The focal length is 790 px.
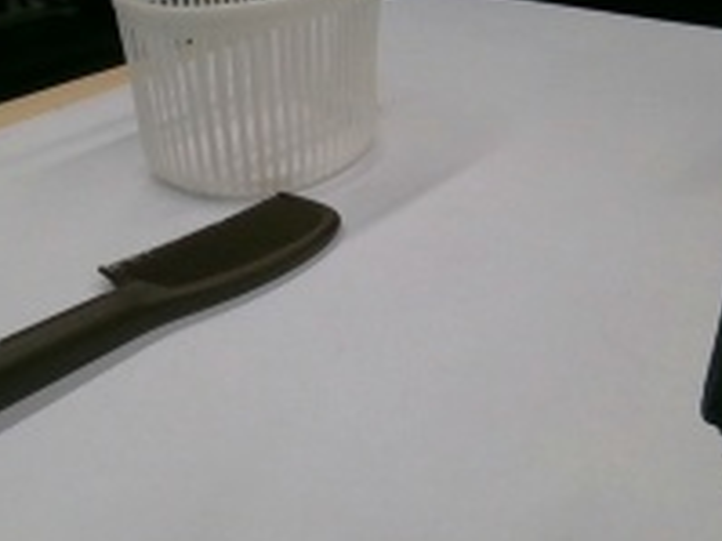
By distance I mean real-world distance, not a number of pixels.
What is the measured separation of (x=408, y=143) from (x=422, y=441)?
0.229m

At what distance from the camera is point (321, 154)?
14.91 inches

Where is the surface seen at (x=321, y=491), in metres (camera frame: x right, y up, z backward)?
(-0.012, -0.063, -0.225)

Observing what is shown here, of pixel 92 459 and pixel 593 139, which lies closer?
pixel 92 459

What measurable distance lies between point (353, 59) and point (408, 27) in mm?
281

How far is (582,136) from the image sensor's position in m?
0.447

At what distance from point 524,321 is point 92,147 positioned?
265 mm

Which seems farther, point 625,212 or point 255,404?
point 625,212

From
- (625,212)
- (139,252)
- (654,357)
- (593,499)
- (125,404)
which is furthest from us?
(625,212)

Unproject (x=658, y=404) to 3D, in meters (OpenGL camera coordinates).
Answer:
(0.093, -0.042, -0.261)

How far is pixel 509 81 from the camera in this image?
1.707 ft

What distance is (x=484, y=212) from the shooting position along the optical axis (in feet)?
1.214

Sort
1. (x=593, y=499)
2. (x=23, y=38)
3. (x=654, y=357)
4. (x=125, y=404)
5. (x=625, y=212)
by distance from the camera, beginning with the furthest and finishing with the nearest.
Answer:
(x=23, y=38)
(x=625, y=212)
(x=654, y=357)
(x=125, y=404)
(x=593, y=499)

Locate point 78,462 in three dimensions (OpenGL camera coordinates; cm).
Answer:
(-8.6, -5.8, -23.0)

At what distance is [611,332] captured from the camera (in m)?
0.293

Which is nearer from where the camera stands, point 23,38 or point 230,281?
point 230,281

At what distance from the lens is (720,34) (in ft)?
1.990

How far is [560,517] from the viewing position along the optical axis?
0.221 m

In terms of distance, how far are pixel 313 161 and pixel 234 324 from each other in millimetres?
116

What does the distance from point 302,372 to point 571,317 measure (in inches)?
4.06

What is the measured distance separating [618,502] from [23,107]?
0.489 m

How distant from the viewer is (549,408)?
25.8cm

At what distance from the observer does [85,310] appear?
271mm
